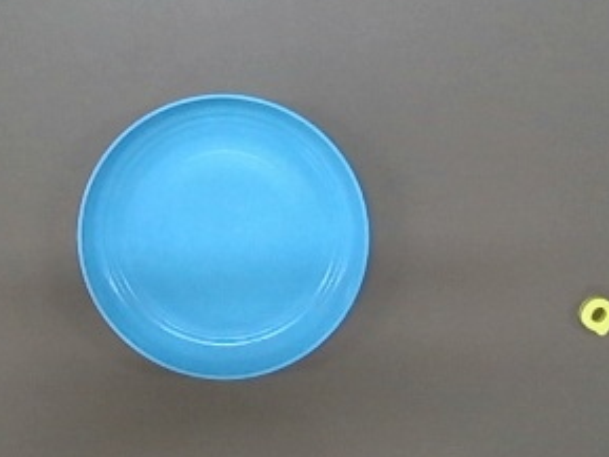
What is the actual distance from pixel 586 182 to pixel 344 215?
176mm

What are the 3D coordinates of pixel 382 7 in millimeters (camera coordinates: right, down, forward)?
(53, -153, 559)

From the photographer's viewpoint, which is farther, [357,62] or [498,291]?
[498,291]

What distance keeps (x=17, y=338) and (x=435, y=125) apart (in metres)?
0.34

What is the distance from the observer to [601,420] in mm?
625

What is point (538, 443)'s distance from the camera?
0.63 metres

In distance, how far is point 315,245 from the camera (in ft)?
1.90

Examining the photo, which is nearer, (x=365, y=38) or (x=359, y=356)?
(x=365, y=38)

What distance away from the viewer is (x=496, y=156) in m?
0.58

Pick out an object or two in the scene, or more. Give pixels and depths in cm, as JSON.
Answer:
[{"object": "blue plate", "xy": [222, 234], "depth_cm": 57.3}]

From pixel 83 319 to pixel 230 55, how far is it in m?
0.22

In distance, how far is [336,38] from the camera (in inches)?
22.08

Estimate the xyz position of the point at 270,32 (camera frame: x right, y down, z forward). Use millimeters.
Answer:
(-23, -135, 557)

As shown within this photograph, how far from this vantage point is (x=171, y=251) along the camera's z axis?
0.57 metres

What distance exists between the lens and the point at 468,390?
2.016 ft

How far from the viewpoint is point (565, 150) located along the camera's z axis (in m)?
0.59

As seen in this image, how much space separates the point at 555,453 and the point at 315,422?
0.593 feet
